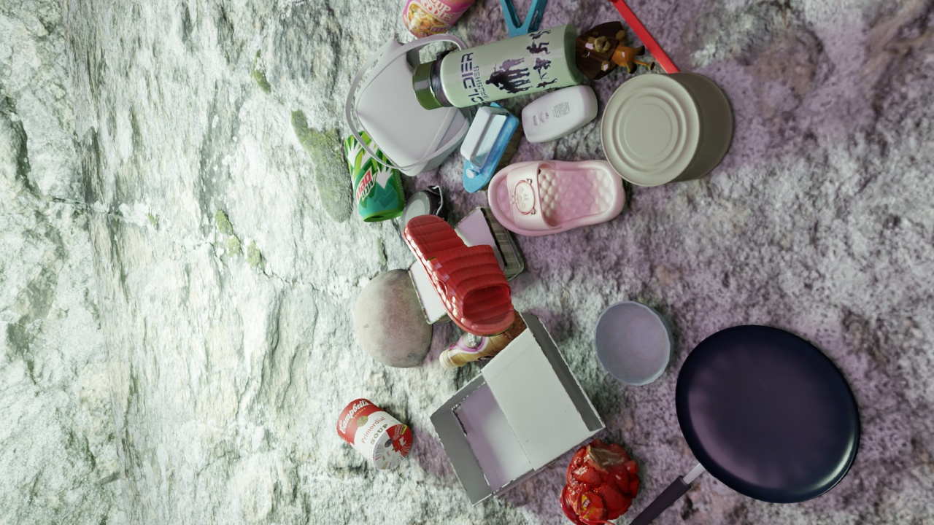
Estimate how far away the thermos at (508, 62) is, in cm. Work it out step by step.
Edges: (413, 86), (575, 54)
Real span across the line of sight ~ 22.2 cm
Span in the image = sqrt((575 - 413)**2 + (86 - 54)**2) = 165 px
Focal length ~ 670 px
Depth = focal length * real span / span in the image = 670 * 22.2 / 165 = 90.1 cm
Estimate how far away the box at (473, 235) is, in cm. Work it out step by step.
Edges: (416, 293), (512, 233)
Real span across the line of sight ~ 17.6 cm
Span in the image = sqrt((512 - 416)**2 + (293 - 233)**2) = 113 px
Depth = focal length * real span / span in the image = 670 * 17.6 / 113 = 104.4 cm
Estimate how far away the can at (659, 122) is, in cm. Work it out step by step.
Edges: (601, 129), (734, 129)
Real span across the line of sight ~ 15.2 cm
Span in the image = 734 - 601 = 133 px
Depth = focal length * real span / span in the image = 670 * 15.2 / 133 = 76.6 cm
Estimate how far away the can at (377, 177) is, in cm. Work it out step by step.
Edges: (362, 130), (381, 221)
Real span across the line of sight ~ 15.8 cm
Span in the image = sqrt((381 - 362)**2 + (221 - 130)**2) = 93 px
Depth = focal length * real span / span in the image = 670 * 15.8 / 93 = 113.8 cm
